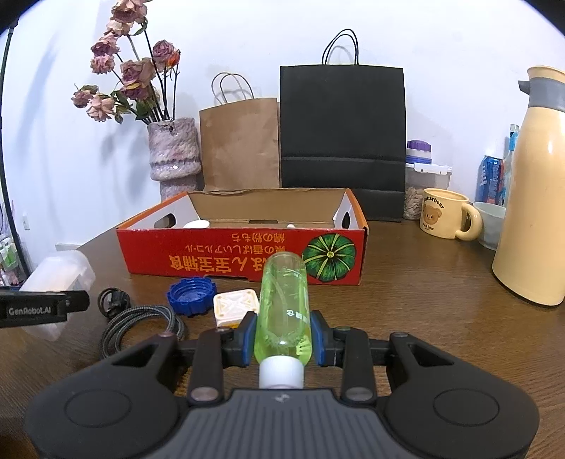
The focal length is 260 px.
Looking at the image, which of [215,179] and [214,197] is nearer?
[214,197]

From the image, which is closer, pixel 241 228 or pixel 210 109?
pixel 241 228

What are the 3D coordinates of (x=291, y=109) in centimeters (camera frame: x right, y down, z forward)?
(1.4, -29.0, 47.0)

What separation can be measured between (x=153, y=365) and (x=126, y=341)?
20.0 centimetres

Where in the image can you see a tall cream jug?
(537, 190)

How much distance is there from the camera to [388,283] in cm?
30.2

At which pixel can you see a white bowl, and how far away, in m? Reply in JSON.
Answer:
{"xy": [489, 224], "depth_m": 0.353}

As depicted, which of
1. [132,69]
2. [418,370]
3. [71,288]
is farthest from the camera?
[132,69]

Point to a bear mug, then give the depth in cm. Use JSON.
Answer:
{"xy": [445, 213], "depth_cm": 40.8}

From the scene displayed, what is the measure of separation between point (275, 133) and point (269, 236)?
14.31 inches

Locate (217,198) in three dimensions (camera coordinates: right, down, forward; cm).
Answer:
(-13.5, -11.5, 51.4)

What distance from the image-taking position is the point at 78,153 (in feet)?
2.385

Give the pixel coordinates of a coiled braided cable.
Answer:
[140,325]

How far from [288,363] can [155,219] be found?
15.11 inches

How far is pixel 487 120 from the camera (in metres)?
0.459

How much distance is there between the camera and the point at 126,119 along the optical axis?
0.647 metres

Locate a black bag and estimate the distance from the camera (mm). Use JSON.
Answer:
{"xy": [343, 141], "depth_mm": 476}

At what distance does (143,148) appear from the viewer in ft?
2.230

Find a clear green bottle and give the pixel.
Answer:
(284, 303)

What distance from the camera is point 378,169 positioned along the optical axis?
18.92 inches

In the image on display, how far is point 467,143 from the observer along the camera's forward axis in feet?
1.651

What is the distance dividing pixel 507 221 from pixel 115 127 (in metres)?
1.030

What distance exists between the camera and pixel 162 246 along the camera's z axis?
1.021ft
